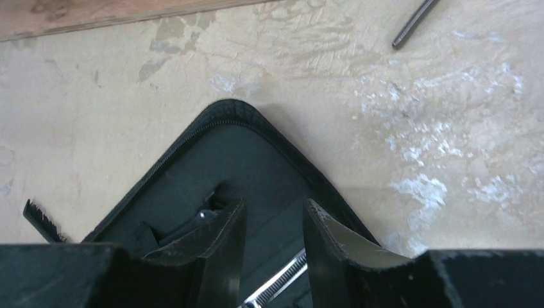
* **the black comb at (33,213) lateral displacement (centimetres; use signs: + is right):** -26.7
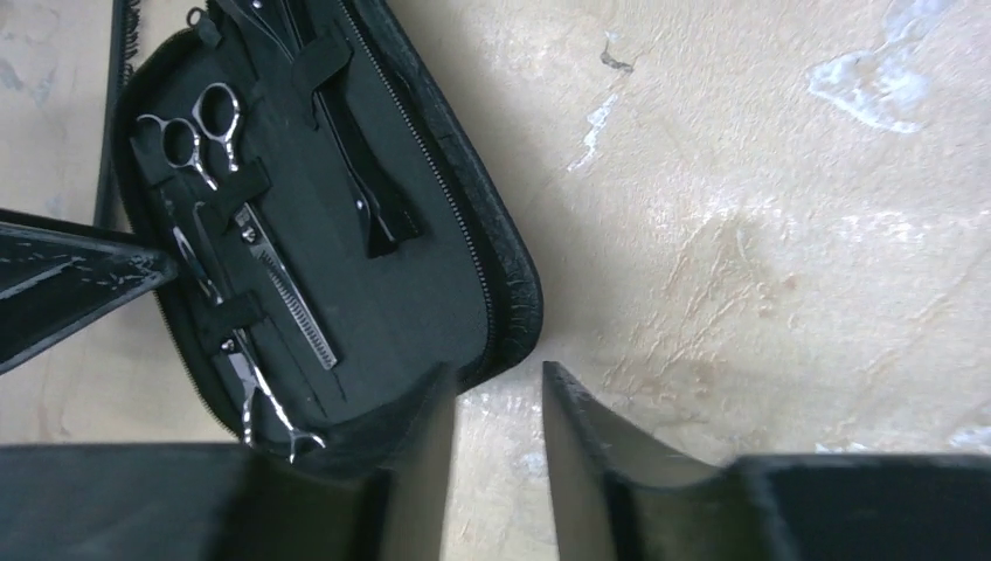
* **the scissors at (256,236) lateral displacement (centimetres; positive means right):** -11.2
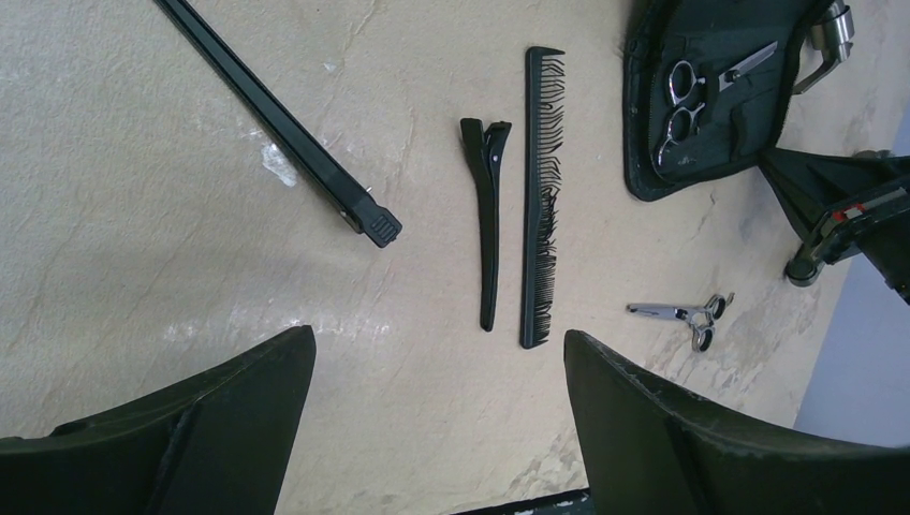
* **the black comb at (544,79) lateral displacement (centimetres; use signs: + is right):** 5.2
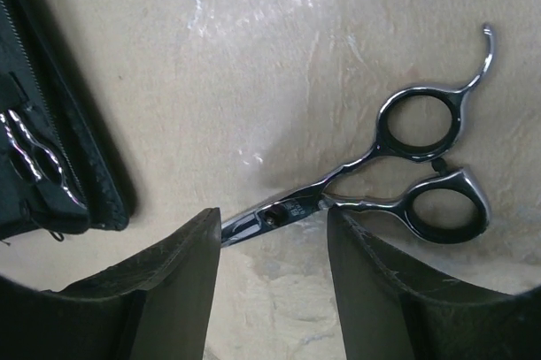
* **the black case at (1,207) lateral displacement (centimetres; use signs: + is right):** -18.5
